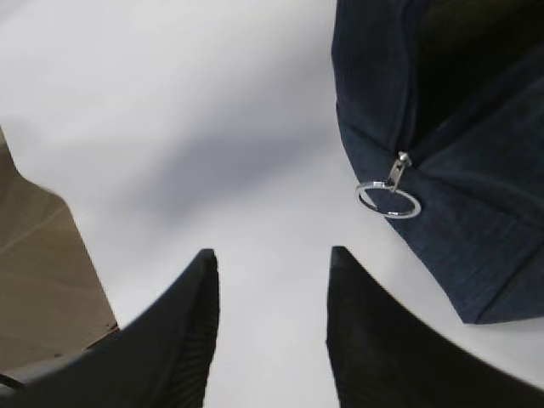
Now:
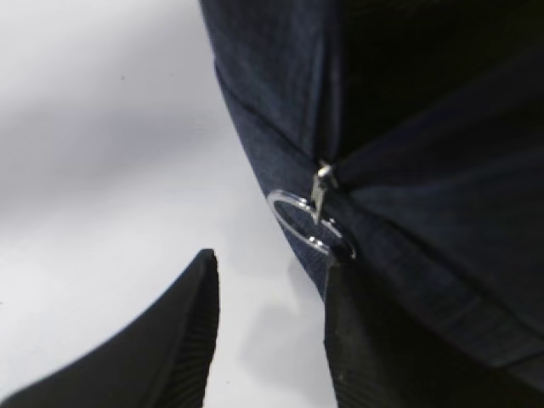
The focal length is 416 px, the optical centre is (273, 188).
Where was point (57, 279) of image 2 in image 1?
[234, 242]
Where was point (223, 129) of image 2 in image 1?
[330, 130]
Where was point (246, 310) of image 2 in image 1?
[368, 252]
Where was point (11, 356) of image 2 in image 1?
hidden
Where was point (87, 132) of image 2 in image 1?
[234, 143]
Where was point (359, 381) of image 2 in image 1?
on the gripper
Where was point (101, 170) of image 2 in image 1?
[248, 168]
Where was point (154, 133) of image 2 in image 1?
[280, 138]
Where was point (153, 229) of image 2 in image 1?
[292, 205]
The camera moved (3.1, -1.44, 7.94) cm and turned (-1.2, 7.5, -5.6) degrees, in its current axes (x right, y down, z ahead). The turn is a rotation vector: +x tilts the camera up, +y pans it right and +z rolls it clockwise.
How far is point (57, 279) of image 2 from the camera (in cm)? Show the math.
Match in image 1: (234, 242)
Lens distortion: small
Corrected for the turn = (234, 242) rotated by (1.2, -7.5, 5.6) degrees = (173, 227)
Parallax in x = 173 − 57 = 116 px
Pixels from centre = 173 − 273 = -100 px
Depth = (focal length × move right − pixels from centre × move ahead) / parallax = (416 × 3.1 − (-100) × 7.94) / 116 = (1289.6 − (-794)) / 116 = 2083.6 / 116 = 18.0 cm
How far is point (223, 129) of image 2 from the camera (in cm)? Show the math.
Match in image 1: (330, 130)
Lens distortion: small
Corrected for the turn = (330, 130) rotated by (1.2, -7.5, 5.6) degrees = (281, 125)
Parallax in x = 281 − 223 = 58 px
Pixels from centre = 281 − 273 = 8 px
Depth = (focal length × move right − pixels from centre × move ahead) / parallax = (416 × 3.1 − 8 × 7.94) / 58 = (1289.6 − 63.52) / 58 = 1226.08 / 58 = 21.1 cm
